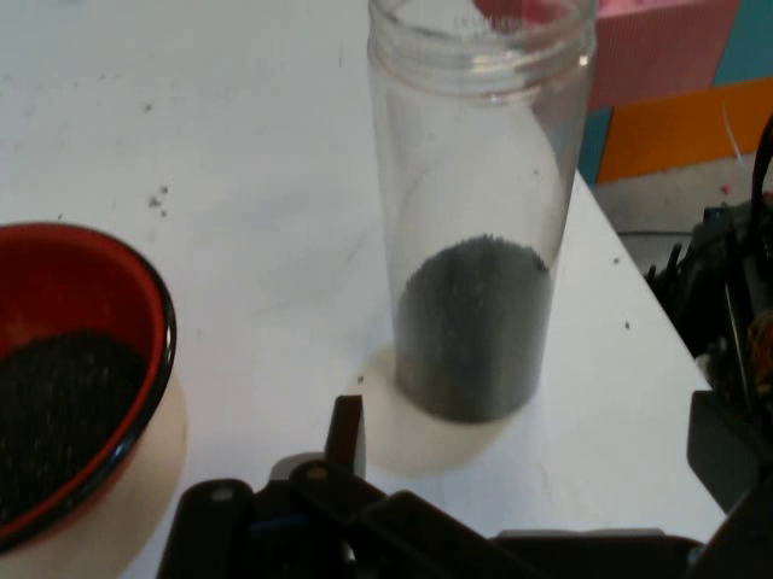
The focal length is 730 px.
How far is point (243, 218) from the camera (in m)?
0.40
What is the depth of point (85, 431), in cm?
29.2
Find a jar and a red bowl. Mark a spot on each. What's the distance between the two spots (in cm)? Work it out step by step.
Jar: at (481, 81), depth ≈ 17.9 cm
Red bowl: at (70, 278), depth ≈ 32.7 cm
Offset in the image plane ≈ 16.9 cm
Depth offset = 32.7 - 17.9 = 14.8 cm
Total distance = √(offset in the image plane² + depth offset²) = √(16.9² + 14.8²) = 22.5 cm
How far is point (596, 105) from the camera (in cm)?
107.2
